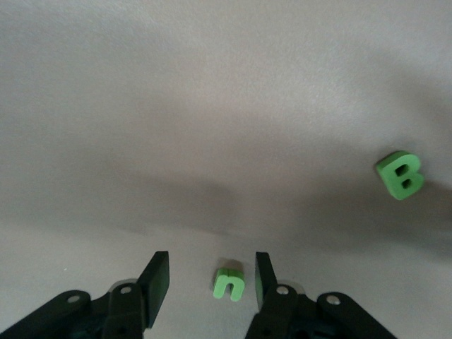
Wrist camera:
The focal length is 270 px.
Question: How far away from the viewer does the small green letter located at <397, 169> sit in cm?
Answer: 19.3

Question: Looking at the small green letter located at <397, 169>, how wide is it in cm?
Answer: 2.7

